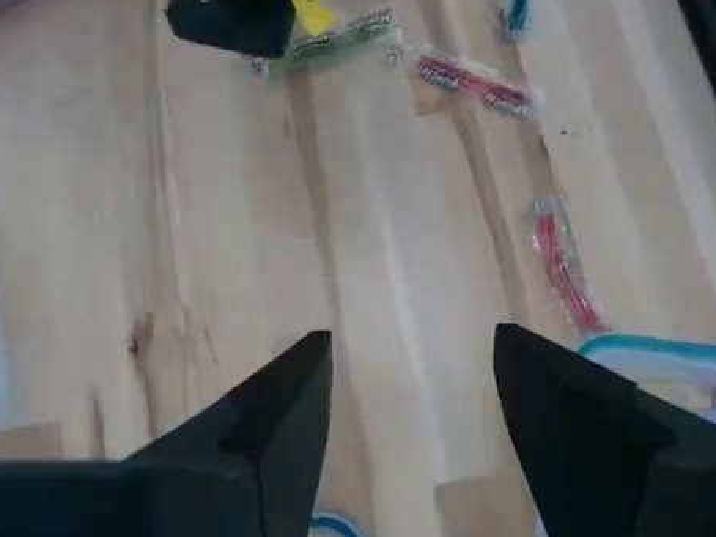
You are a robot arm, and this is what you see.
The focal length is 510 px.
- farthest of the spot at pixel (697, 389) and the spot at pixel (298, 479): the spot at pixel (697, 389)
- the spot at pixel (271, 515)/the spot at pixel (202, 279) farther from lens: the spot at pixel (202, 279)
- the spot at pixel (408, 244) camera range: 348 millimetres
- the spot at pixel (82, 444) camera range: 315 millimetres
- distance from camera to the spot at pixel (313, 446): 87 millimetres
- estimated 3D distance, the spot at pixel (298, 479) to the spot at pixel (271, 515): 14 millimetres
